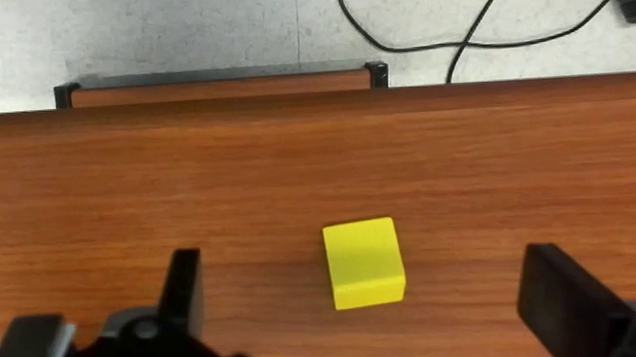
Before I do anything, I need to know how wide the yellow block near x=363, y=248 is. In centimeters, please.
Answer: 3.0 cm
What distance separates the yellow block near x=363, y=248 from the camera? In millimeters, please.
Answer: 247 mm
